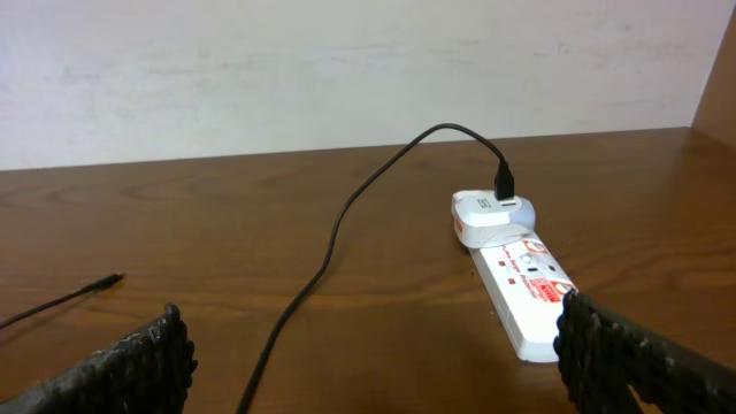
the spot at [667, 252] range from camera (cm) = 36.0
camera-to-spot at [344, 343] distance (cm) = 29.1
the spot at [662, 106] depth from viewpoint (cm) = 60.2
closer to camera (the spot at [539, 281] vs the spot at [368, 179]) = spot at [539, 281]
